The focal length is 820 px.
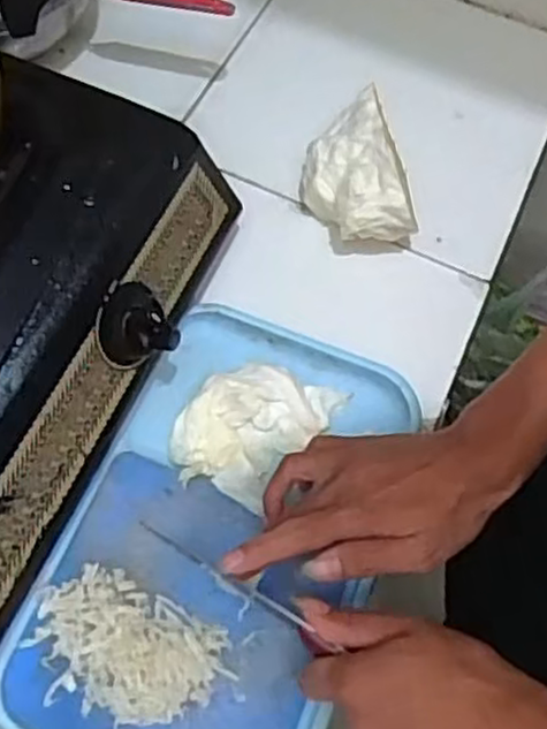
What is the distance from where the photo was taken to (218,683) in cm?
52.2

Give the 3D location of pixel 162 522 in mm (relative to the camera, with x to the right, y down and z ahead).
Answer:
(-71, 100, 555)

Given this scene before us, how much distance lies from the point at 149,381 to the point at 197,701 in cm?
21.3

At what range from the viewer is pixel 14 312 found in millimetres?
506

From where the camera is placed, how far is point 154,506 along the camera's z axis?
558 millimetres

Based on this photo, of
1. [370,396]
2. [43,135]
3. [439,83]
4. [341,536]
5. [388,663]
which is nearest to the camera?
[388,663]

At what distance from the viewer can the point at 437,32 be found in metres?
0.787

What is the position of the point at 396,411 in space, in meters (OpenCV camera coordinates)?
(0.090, 0.033, 0.612)

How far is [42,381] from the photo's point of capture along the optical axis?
50.7 centimetres

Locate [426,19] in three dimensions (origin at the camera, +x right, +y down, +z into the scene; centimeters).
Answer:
(15.6, -35.1, 79.3)

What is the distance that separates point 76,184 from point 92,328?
10.1 cm

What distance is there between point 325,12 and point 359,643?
59.7 cm

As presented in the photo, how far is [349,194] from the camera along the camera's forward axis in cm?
62.5

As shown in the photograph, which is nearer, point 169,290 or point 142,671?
point 142,671

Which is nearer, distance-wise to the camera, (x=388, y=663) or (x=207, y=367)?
(x=388, y=663)

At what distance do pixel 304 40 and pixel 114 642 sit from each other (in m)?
0.550

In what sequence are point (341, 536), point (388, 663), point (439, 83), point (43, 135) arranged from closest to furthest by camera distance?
1. point (388, 663)
2. point (341, 536)
3. point (43, 135)
4. point (439, 83)

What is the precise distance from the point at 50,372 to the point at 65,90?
209 millimetres

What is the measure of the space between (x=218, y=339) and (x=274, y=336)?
4.3 centimetres

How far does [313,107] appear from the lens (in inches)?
29.68

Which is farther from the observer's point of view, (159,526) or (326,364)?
(326,364)

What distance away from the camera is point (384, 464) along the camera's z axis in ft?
1.709

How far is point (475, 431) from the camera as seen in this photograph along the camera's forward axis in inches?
20.35
